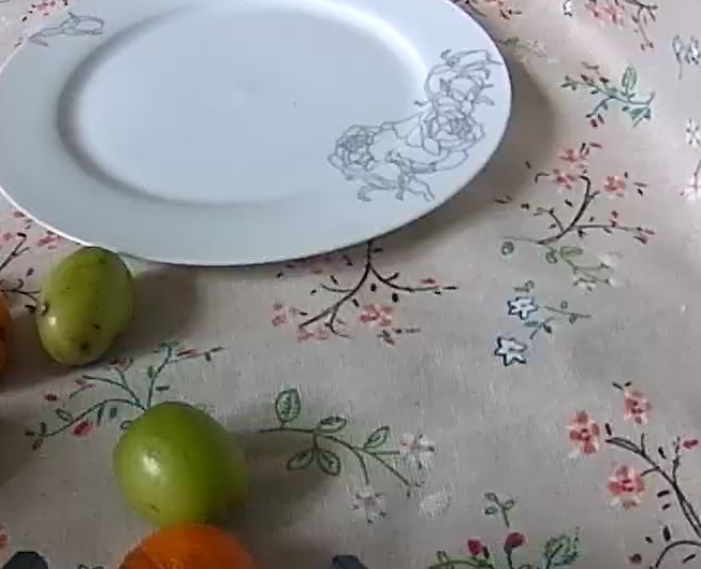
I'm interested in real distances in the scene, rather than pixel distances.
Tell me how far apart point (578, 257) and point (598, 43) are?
13.5 centimetres

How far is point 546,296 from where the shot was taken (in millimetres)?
236

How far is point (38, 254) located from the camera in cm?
25.5

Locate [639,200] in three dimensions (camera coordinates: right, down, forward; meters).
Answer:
(0.108, -0.033, 0.282)

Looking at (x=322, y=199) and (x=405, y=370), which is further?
(x=322, y=199)

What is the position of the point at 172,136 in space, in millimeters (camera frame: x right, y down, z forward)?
(-65, -56, 290)

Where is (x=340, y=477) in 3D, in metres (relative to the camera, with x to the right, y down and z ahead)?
(-0.002, 0.048, 0.198)

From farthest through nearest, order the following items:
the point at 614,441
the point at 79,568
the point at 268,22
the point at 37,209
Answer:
the point at 268,22 → the point at 37,209 → the point at 614,441 → the point at 79,568

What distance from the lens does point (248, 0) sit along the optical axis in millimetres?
353

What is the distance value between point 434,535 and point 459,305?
0.239ft

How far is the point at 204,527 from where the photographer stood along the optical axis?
16.4 centimetres

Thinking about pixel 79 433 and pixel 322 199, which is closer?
pixel 79 433

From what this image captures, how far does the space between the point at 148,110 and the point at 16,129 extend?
5.2 centimetres

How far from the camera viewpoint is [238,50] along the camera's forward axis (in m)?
0.33

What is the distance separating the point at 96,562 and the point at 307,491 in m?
0.06

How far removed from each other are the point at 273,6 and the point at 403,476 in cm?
23.6

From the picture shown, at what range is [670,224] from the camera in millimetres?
272

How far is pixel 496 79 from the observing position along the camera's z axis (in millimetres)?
298

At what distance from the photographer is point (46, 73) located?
0.31 metres

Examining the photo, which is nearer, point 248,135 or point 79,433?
point 79,433

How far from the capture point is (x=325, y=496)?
0.637ft

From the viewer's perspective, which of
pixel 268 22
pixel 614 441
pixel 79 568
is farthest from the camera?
pixel 268 22

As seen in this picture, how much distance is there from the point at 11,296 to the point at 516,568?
0.573ft
